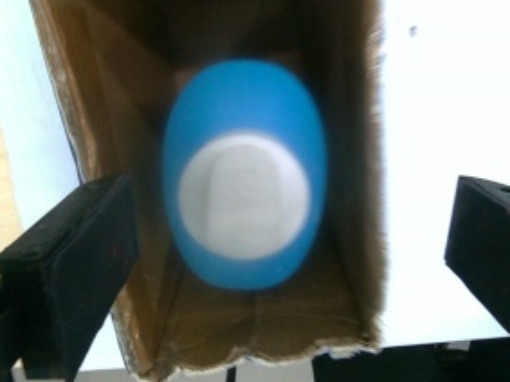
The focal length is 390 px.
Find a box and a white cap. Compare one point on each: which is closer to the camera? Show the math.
Box: at (146, 15), depth ≈ 22.6 cm
White cap: at (242, 188), depth ≈ 12.0 cm
Depths: 12.0 < 22.6
Answer: white cap
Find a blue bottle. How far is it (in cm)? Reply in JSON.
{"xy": [245, 146], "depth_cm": 11.7}
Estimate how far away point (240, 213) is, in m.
0.122
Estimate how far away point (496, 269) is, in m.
0.083
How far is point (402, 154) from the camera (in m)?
0.324
